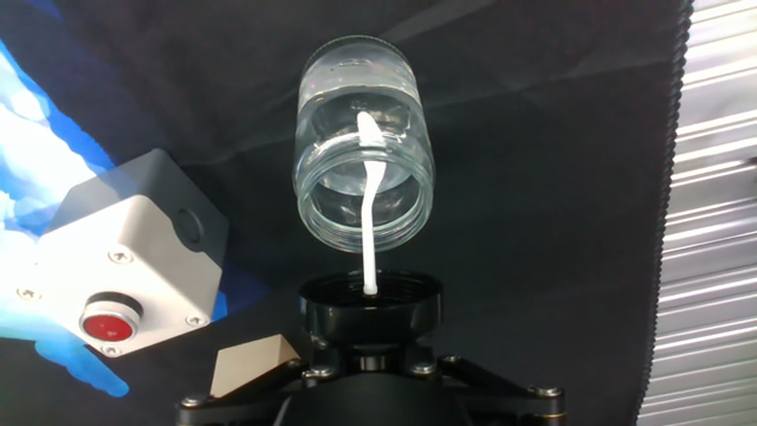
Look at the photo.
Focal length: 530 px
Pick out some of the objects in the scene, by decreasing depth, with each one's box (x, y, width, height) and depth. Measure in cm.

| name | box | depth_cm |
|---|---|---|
| beige block | [211, 335, 88, 63] | 44.8 |
| clear glass jar | [293, 36, 141, 216] | 25.3 |

